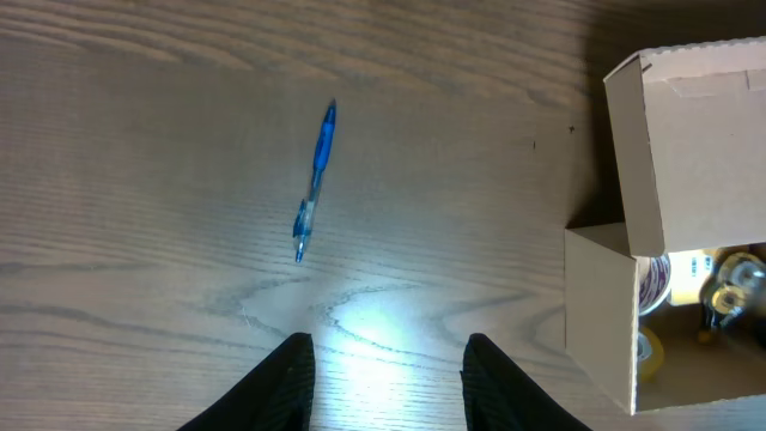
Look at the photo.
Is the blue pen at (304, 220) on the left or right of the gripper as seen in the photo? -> Should be left.
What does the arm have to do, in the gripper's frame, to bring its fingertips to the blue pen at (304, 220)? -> Shift 73 millimetres left, 87 millimetres down and 244 millimetres forward.
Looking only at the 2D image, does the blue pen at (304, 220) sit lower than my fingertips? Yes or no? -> No.
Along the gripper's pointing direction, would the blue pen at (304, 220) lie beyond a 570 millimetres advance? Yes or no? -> no
